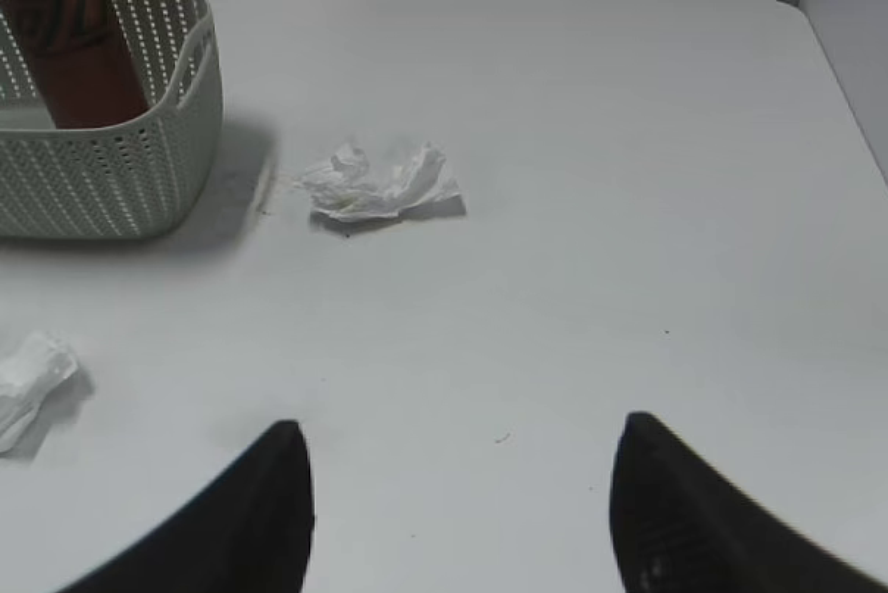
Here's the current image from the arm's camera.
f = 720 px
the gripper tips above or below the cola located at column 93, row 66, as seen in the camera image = Below.
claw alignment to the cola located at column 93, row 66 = Left 0.192 metres, then up 0.039 metres.
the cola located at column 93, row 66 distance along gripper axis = 0.315 metres.
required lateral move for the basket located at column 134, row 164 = Left.
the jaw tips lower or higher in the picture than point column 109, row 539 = Higher.
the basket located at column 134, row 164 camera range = 0.370 metres.
